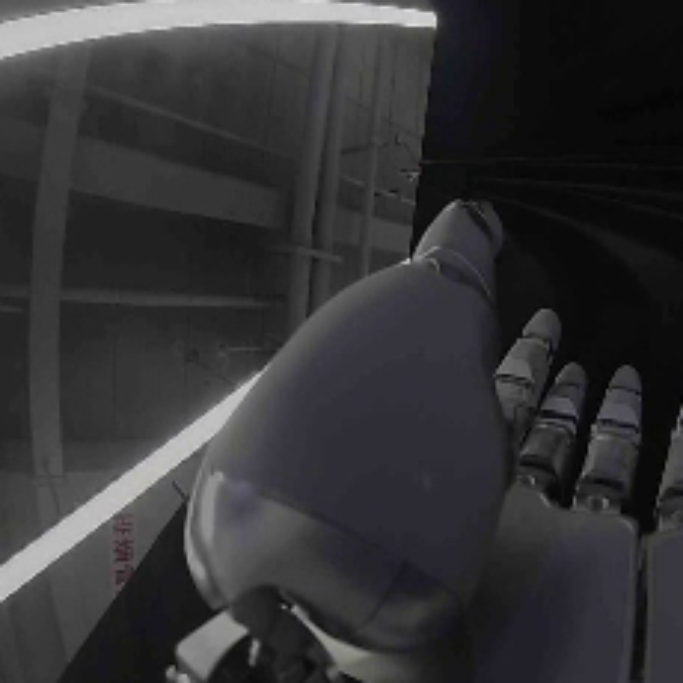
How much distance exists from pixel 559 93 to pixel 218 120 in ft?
6.634

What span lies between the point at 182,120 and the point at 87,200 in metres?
0.666

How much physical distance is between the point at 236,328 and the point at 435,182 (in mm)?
1746

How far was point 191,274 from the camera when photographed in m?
2.465

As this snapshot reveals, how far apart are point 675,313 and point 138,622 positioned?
1.335 m

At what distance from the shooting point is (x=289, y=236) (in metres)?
2.527

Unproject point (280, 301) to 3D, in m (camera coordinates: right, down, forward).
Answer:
(-0.404, -0.205, 2.685)

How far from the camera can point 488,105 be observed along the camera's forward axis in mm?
1278

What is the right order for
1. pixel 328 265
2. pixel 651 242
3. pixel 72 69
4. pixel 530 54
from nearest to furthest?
pixel 651 242, pixel 530 54, pixel 72 69, pixel 328 265

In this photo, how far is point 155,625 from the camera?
86.0 centimetres

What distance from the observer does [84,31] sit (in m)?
1.140

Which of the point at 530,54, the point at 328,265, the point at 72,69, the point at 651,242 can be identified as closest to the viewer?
the point at 651,242

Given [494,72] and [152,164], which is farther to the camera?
[152,164]

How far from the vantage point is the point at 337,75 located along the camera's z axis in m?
2.286

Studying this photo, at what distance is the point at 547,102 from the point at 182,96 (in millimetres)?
2046

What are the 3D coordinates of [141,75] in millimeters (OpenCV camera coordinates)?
(-1208, -1134, 1987)

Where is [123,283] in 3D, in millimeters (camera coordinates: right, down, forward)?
(-1281, -217, 2218)

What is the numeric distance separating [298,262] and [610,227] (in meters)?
1.830

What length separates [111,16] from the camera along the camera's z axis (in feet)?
3.903

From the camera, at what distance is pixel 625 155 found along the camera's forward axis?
0.855m

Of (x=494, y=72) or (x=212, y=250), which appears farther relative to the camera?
(x=212, y=250)

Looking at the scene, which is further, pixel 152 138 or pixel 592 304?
pixel 152 138

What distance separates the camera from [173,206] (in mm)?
2100
